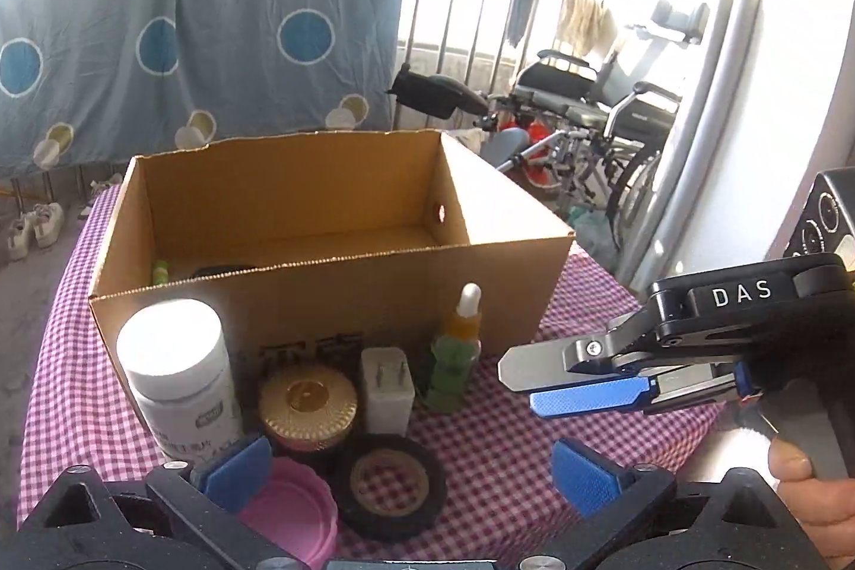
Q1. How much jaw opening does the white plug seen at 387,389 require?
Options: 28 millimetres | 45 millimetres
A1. 28 millimetres

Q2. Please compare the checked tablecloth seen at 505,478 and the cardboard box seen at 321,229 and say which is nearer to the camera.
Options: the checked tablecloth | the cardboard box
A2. the checked tablecloth

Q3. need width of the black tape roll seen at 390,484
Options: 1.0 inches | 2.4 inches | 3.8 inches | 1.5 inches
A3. 2.4 inches

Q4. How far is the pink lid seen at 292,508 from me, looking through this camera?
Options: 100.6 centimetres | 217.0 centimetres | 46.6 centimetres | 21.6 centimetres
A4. 21.6 centimetres

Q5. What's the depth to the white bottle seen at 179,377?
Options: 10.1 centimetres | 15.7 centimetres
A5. 15.7 centimetres

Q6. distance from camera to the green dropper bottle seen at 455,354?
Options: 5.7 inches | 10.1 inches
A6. 10.1 inches

